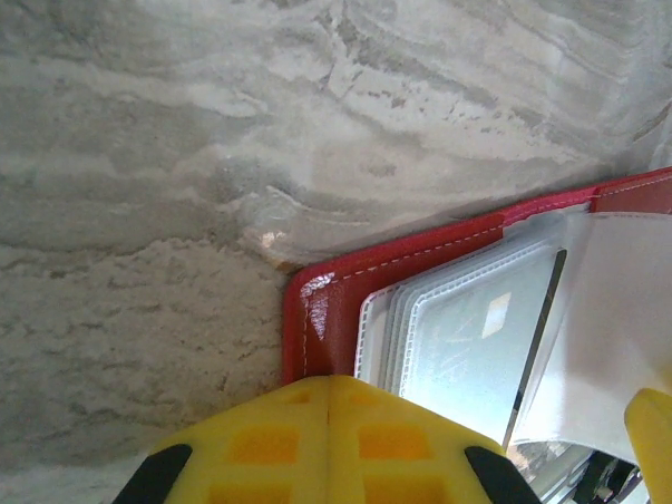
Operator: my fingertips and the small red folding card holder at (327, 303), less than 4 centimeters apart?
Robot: yes
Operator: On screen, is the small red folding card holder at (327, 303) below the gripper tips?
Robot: no
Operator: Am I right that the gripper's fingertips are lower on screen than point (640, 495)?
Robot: no
